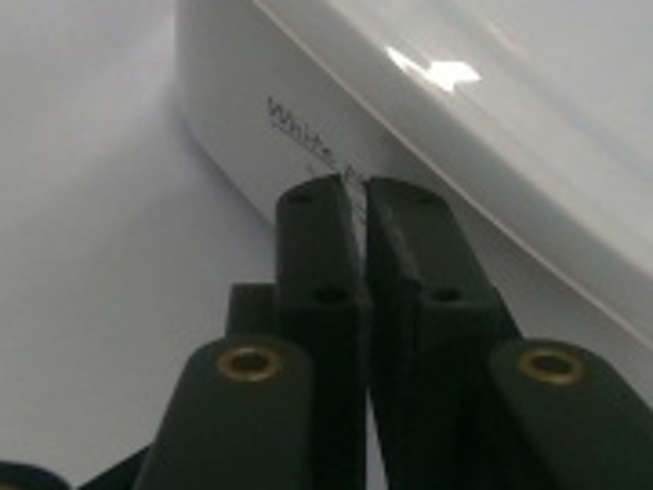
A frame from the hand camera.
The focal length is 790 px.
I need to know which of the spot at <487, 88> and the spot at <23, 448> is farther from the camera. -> In this photo, of the spot at <487, 88> and the spot at <23, 448>, the more distant one is the spot at <23, 448>.
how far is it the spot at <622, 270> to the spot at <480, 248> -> The straight-line distance between the spot at <622, 270> and the spot at <480, 248> is 0.8 inches.
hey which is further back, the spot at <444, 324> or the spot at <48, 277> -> Of the spot at <444, 324> and the spot at <48, 277>, the more distant from the viewpoint is the spot at <48, 277>.
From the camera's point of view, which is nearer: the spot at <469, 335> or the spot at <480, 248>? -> In this photo, of the spot at <469, 335> and the spot at <480, 248>, the one closer to the camera is the spot at <469, 335>.
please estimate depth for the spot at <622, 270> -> Measured from the camera, the spot at <622, 270> is 3.5 inches away.
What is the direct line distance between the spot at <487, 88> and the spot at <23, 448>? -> The distance of the spot at <487, 88> from the spot at <23, 448> is about 3.4 inches.
